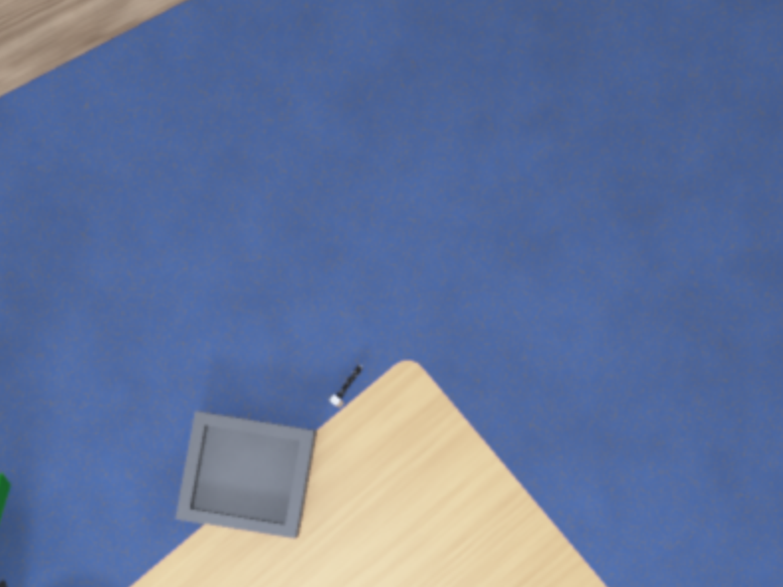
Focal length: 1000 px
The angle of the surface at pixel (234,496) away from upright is 90 deg.
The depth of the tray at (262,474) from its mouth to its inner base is 0.9 centimeters.
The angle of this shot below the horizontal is 81 deg.
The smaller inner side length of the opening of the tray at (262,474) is 5.6 centimeters.
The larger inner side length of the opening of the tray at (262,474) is 6.4 centimeters.
